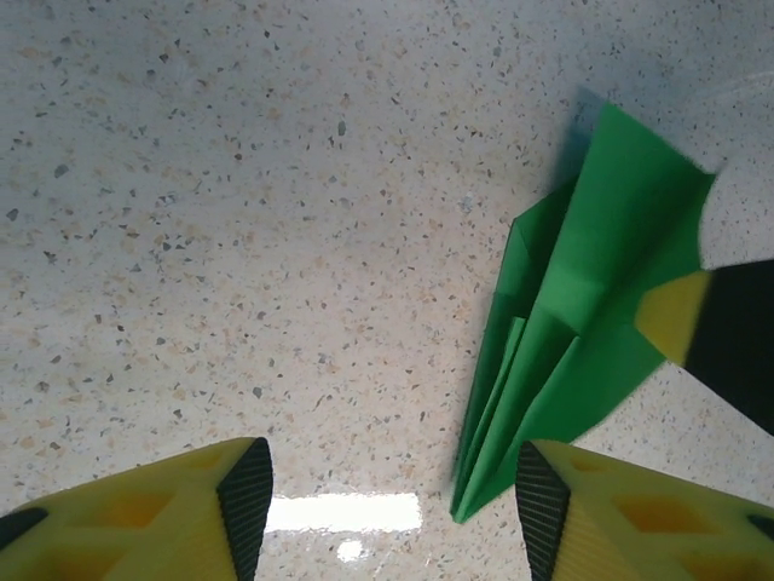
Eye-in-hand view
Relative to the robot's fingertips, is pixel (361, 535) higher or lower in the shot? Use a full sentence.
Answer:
Pixel (361, 535) is lower in the shot.
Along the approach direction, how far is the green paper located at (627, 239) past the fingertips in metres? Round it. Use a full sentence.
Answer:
Ignoring sideways offset, the green paper located at (627, 239) is ahead of the fingertips along the approach axis by 0.15 m.
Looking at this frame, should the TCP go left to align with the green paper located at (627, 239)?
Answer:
No
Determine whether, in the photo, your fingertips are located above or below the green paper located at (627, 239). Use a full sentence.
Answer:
In the photo, the fingertips are below the green paper located at (627, 239).
